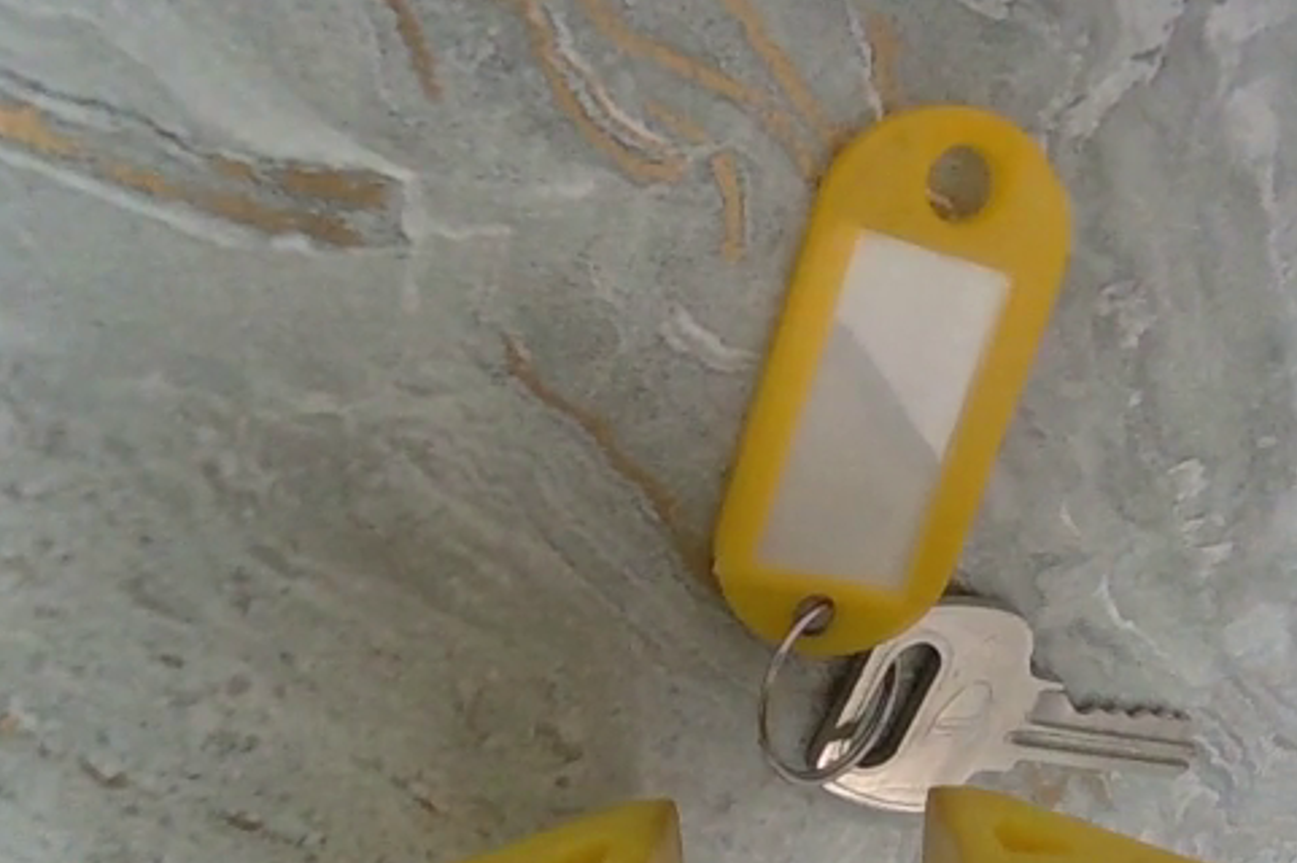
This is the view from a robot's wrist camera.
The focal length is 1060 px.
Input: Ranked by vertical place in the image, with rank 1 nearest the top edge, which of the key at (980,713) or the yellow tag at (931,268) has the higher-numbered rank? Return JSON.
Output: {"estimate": "the key"}
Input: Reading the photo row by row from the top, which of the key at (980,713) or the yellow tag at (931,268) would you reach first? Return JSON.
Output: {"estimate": "the yellow tag"}
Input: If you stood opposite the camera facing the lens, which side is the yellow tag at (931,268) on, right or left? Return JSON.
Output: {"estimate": "left"}
